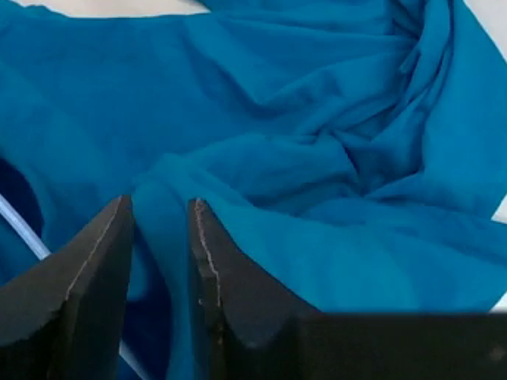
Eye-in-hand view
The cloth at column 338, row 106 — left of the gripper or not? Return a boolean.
false
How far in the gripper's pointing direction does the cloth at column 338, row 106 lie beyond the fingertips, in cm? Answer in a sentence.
For the fingertips to be even with the cloth at column 338, row 106, the arm must advance 14.9 centimeters.
